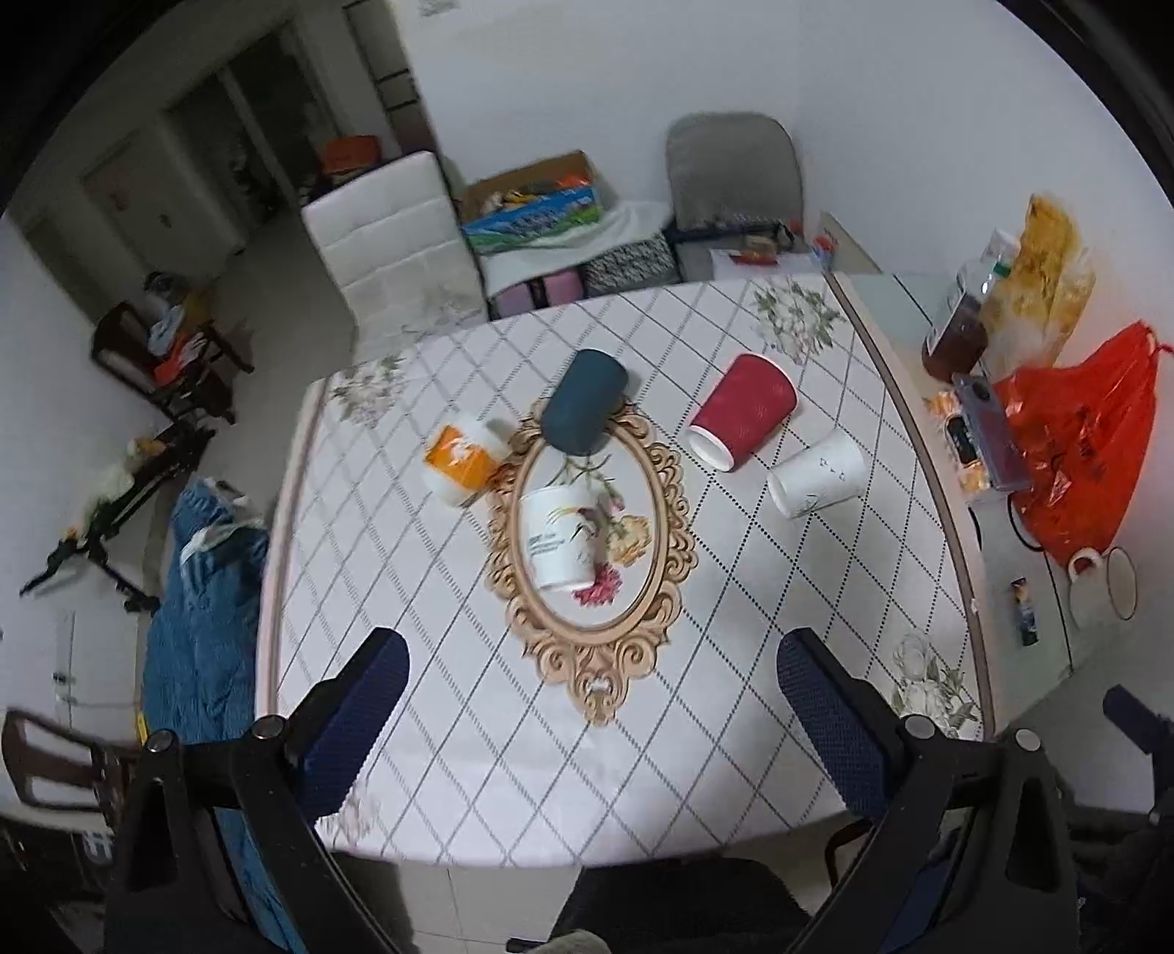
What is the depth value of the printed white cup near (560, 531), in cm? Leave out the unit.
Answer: 40.4
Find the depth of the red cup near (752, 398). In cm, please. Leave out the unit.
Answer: 42.3
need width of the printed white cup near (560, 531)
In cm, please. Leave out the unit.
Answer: 7.0
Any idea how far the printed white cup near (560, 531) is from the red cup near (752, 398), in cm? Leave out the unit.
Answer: 23.0
